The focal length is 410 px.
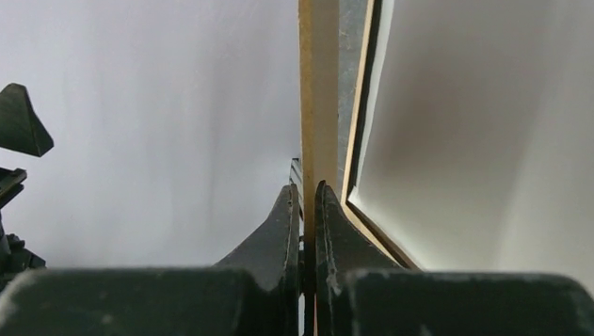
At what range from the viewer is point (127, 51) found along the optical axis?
704 mm

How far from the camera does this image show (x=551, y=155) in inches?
10.41

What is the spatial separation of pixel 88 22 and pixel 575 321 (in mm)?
780

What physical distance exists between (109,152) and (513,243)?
2.295 ft

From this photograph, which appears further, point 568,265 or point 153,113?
point 153,113

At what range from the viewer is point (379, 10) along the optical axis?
1.604ft

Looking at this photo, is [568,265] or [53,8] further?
[53,8]

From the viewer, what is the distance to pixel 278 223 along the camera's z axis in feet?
0.34

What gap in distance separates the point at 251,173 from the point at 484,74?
60.1 centimetres

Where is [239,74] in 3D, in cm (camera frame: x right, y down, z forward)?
(-10.8, -17.7, 76.8)

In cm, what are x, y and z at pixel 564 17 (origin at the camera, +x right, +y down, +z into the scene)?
(17.5, -9.9, 25.3)

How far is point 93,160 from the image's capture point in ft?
2.52

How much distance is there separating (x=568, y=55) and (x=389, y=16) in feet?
0.84

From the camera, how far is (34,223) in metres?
0.79

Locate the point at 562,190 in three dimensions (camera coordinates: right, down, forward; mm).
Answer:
(172, 15, 257)

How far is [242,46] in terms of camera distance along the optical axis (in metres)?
0.75

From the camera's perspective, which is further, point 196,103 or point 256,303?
point 196,103

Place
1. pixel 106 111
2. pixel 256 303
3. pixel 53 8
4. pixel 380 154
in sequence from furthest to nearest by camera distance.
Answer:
pixel 106 111
pixel 53 8
pixel 380 154
pixel 256 303

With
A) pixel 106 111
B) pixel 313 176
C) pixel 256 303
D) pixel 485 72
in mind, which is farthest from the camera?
pixel 106 111

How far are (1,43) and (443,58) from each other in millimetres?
678

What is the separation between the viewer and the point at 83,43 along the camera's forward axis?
2.240 feet

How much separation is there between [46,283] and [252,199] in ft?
2.82

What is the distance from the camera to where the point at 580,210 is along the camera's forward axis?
0.24 m
